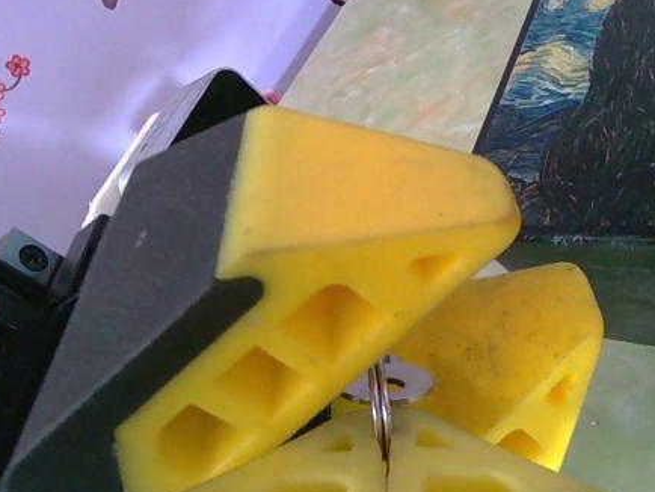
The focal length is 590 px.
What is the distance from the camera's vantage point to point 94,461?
7.3 centimetres

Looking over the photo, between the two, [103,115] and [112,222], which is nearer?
[112,222]

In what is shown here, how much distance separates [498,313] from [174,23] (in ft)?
2.009

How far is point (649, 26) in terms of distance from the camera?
0.174m

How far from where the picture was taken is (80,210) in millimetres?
624

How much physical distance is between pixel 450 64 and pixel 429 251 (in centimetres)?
37.3

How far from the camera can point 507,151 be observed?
0.192 m

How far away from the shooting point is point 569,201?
0.164 meters

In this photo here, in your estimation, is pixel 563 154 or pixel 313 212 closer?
pixel 313 212

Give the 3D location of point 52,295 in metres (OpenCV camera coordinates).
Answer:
(-0.053, 0.009, 0.118)

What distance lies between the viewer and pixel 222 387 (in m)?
0.073

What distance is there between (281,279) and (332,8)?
70.9 cm

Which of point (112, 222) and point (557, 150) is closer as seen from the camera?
point (112, 222)

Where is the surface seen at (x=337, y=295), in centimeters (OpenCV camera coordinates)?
(0.1, 0.7, 8.0)

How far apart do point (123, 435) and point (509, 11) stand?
39.7 centimetres

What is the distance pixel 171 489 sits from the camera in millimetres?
78

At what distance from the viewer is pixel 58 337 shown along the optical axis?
4.23 inches

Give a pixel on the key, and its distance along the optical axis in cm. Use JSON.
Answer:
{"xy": [385, 394], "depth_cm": 8.7}
